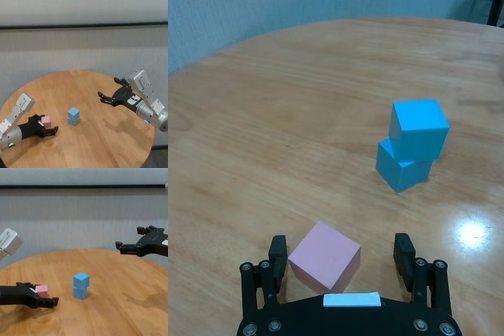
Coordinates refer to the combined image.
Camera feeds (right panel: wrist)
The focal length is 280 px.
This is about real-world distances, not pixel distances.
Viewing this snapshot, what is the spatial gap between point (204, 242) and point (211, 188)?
51 mm

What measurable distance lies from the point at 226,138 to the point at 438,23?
348mm

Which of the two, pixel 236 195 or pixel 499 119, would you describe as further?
pixel 499 119

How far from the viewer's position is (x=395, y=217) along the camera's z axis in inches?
7.95

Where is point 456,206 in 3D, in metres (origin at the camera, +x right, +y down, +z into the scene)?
(0.089, 0.028, 0.207)

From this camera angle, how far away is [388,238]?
191 millimetres

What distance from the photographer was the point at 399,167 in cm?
19.7

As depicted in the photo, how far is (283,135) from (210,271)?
13.8 centimetres

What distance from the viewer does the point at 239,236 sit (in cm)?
19.6

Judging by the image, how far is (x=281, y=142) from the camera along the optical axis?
0.26 m

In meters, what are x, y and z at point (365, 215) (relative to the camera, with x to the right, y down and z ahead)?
(0.022, 0.035, 0.204)

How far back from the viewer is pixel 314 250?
0.15 metres

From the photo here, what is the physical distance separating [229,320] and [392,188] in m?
0.14

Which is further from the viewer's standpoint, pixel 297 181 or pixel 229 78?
pixel 229 78

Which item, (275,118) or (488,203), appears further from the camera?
(275,118)

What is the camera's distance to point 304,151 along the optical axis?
250 mm

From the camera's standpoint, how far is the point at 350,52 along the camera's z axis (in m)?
0.37
